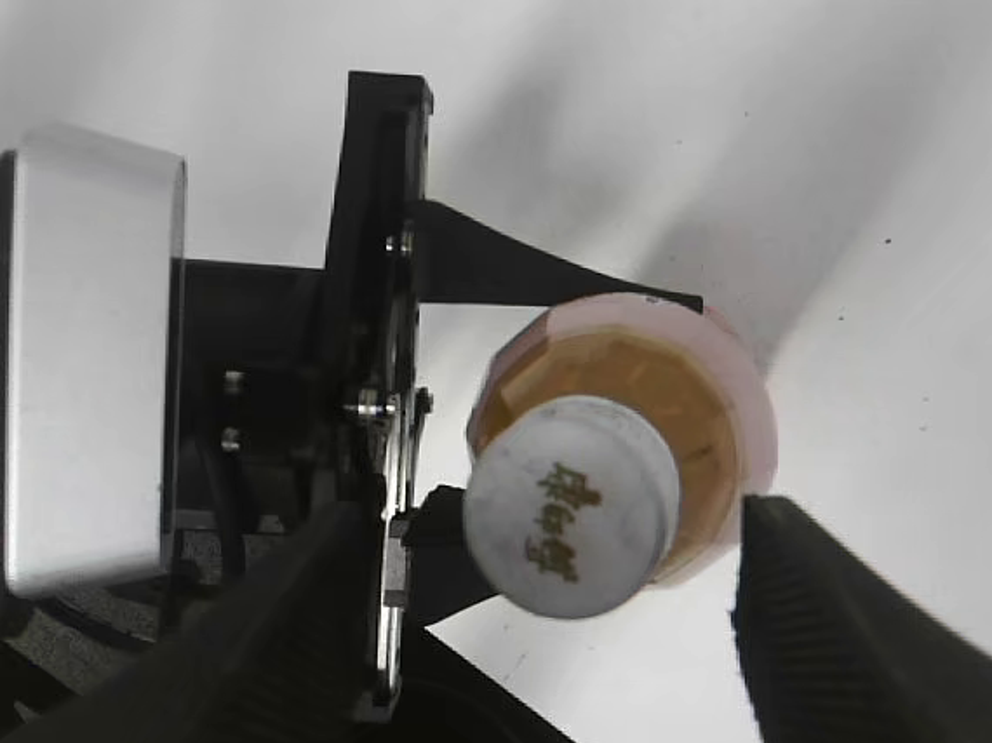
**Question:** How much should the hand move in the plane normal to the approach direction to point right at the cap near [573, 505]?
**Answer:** right by 3 millimeters; up by 7 millimeters

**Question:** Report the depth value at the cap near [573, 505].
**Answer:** 122 millimeters

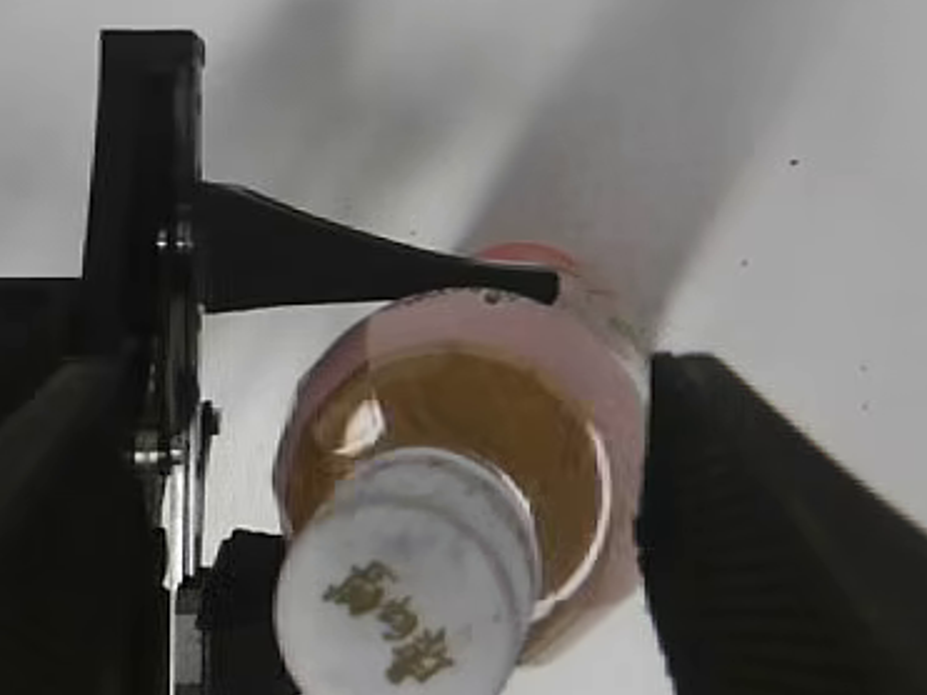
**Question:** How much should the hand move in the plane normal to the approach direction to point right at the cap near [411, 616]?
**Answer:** right by 3 millimeters; down by 35 millimeters

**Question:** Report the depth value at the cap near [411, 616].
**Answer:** 150 millimeters

